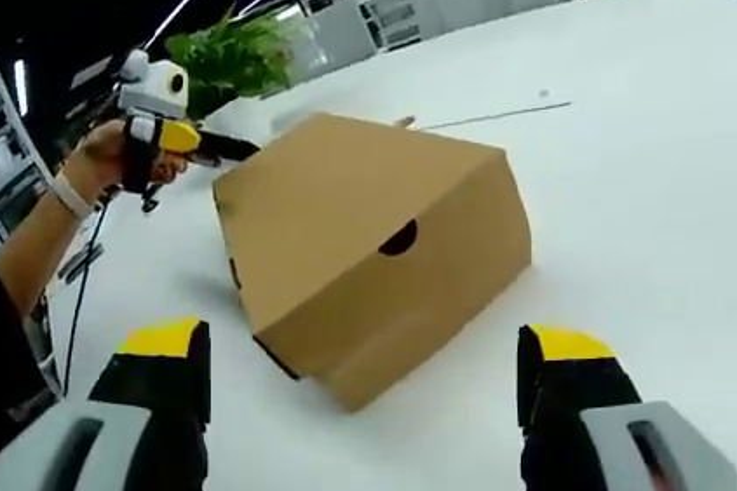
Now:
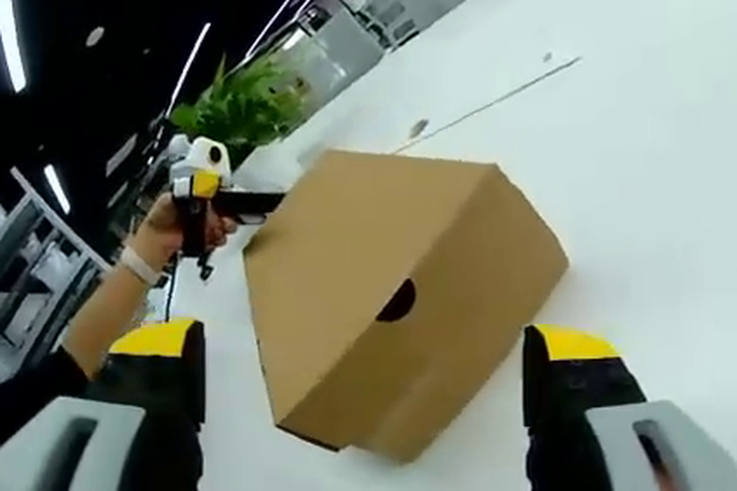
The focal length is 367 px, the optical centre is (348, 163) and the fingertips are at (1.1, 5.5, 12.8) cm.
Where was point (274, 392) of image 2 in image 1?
[251, 306]
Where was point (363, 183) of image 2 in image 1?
[360, 144]
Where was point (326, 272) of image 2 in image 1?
[317, 209]
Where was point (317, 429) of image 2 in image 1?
[286, 352]
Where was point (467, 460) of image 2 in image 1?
[416, 419]
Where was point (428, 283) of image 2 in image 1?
[426, 232]
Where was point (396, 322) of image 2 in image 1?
[393, 258]
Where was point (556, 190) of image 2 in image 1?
[531, 202]
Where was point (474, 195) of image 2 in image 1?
[480, 169]
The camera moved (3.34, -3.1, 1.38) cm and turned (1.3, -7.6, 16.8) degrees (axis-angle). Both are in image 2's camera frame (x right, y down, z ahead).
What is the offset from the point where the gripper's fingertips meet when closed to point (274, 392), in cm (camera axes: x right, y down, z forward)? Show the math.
In image 1: (251, 306)
Lens distortion: too large to triangulate
Estimated depth ≈ 15.5 cm
Right of the camera ≈ -3.7 cm
Down from the camera ≈ 11.5 cm
Offset = (right, down, depth) − fingertips = (-3.7, 11.5, 15.5) − (1.1, 5.5, 12.8) = (-4.8, 6.0, 2.7) cm
Between the fingers? no
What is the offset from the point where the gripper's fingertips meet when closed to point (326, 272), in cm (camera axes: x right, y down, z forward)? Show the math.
In image 1: (317, 209)
Lens distortion: small
Corrected for the turn = (317, 209) rotated by (-1.3, 7.6, -16.8) degrees = (381, 217)
Shift in x = 381 − 326 = 55 px
Pixels from centre = 381 − 348 = 33 px
Depth = (focal length × move right − pixels from centre × move ahead) ÷ shift = (367 × 3.34 − 33 × 1.38) ÷ 55 = (1225.78 − 45.54) ÷ 55 = 1180.24 ÷ 55 = 21.5 cm
Right of the camera ≈ -1.3 cm
Down from the camera ≈ 6.6 cm
Offset = (right, down, depth) − fingertips = (-1.3, 6.6, 21.5) − (1.1, 5.5, 12.8) = (-2.4, 1.1, 8.7) cm
Between the fingers? no
